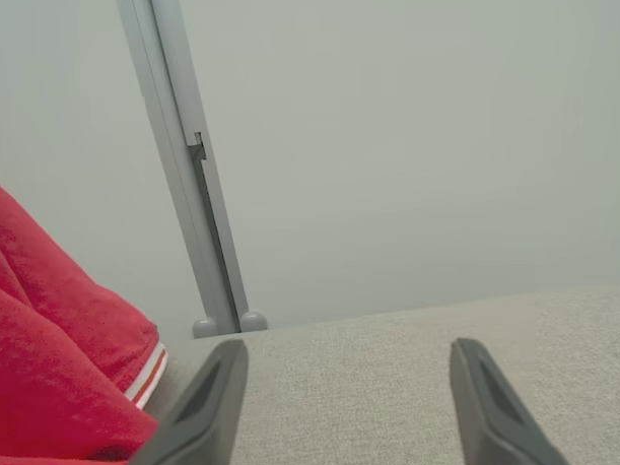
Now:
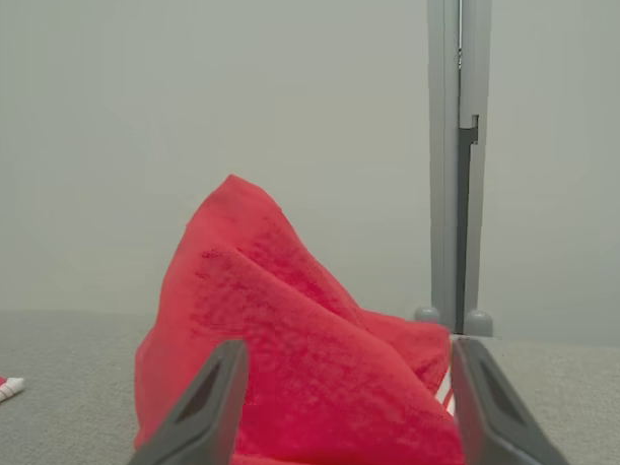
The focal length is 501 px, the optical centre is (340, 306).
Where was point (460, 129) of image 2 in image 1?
[187, 146]
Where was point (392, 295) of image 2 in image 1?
[168, 309]
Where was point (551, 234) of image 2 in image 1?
[293, 229]
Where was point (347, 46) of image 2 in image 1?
[54, 76]
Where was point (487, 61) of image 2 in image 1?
[195, 80]
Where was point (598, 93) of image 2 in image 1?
[298, 102]
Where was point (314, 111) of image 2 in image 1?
[35, 143]
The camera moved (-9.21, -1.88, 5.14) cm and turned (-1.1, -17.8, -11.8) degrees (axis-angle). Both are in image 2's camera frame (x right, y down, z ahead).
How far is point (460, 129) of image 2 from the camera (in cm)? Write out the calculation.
In image 1: (187, 146)
Lens distortion: small
With the camera's turn undone = (187, 146) rotated by (1.1, 17.8, 11.8) degrees = (381, 130)
Parallax in x = 381 - 460 = -79 px
Pixels from centre = 381 - 340 = 41 px
Depth = (focal length × move right - pixels from centre × move ahead) / parallax = (501 × (-9.21) - 41 × 5.14) / (-79) = (-4614.21 - 210.74) / (-79) = -4824.95 / (-79) = 61.1 cm
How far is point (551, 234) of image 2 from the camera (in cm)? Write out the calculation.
In image 1: (293, 229)
Lens distortion: small
With the camera's turn undone = (293, 229) rotated by (1.1, 17.8, 11.8) degrees = (468, 225)
Parallax in x = 468 - 551 = -83 px
Pixels from centre = 468 - 340 = 128 px
Depth = (focal length × move right - pixels from centre × move ahead) / parallax = (501 × (-9.21) - 128 × 5.14) / (-83) = (-4614.21 - 657.92) / (-83) = -5272.13 / (-83) = 63.5 cm
